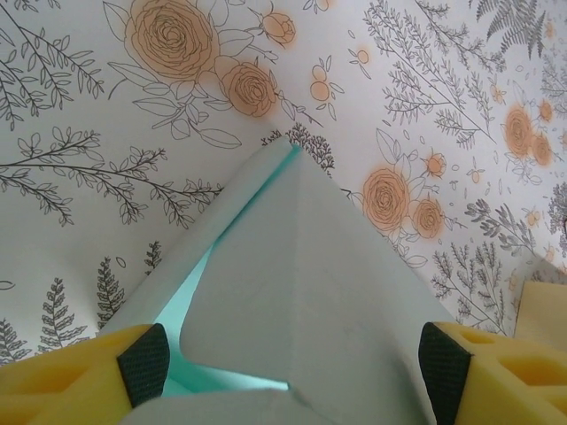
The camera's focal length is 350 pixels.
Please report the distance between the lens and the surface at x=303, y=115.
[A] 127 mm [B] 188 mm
[B]
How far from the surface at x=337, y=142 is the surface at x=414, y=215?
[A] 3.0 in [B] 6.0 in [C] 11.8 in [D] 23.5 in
[A]
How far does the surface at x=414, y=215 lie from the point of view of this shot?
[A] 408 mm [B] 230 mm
[B]
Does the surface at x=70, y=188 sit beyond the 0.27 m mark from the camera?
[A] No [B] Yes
[A]
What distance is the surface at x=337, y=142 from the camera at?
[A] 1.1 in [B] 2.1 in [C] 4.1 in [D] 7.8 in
[D]
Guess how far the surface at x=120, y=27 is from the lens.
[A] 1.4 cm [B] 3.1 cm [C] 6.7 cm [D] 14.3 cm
[D]
